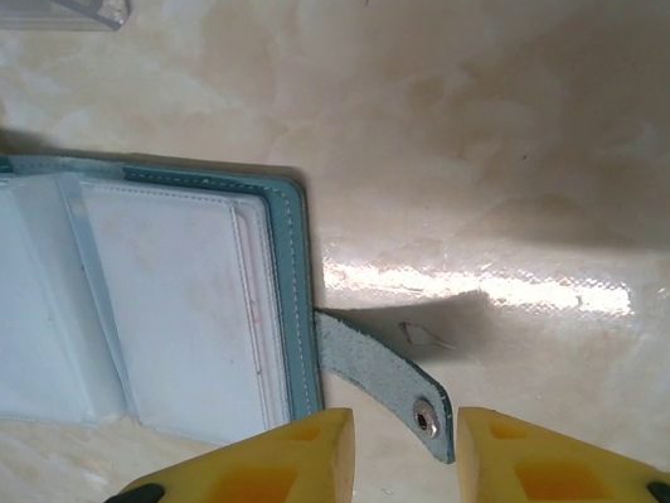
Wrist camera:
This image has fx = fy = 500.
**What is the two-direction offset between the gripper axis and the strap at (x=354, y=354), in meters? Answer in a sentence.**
Move the gripper 0.015 m to the left and 0.020 m down.

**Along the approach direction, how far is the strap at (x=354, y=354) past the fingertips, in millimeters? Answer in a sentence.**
Only counting the approach direction, the strap at (x=354, y=354) is forward of the fingertip plane by 48 mm.

